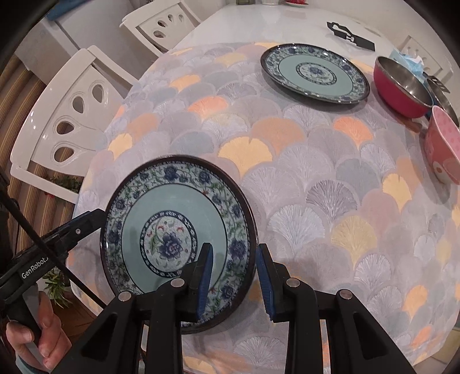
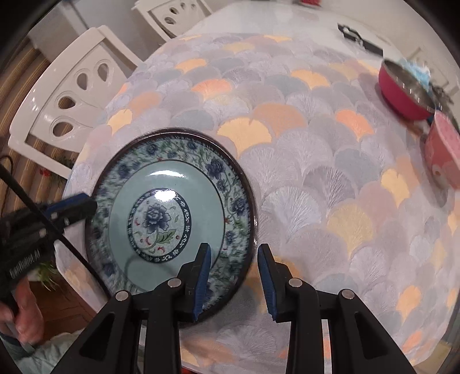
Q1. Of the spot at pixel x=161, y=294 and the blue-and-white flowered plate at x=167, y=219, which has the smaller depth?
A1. The spot at pixel x=161, y=294

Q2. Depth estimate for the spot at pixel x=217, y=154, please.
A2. 146 millimeters

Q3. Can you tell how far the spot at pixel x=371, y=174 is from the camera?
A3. 146 millimeters

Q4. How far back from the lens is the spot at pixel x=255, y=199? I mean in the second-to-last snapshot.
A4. 168 millimeters

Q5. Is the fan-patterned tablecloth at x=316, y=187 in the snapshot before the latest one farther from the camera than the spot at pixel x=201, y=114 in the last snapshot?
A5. No

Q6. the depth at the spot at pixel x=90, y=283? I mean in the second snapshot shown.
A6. 153 millimeters

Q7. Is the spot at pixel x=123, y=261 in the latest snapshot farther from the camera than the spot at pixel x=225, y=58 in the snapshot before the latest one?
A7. No

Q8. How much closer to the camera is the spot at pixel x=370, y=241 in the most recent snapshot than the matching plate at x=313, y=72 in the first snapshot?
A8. 68 millimeters

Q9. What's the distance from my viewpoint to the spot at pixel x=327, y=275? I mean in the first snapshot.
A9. 137 millimeters

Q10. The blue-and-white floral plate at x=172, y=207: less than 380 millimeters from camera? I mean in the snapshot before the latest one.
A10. Yes

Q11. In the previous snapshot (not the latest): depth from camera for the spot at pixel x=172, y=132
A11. 207 millimeters

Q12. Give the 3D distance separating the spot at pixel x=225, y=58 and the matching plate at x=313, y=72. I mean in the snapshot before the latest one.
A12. 150 millimeters

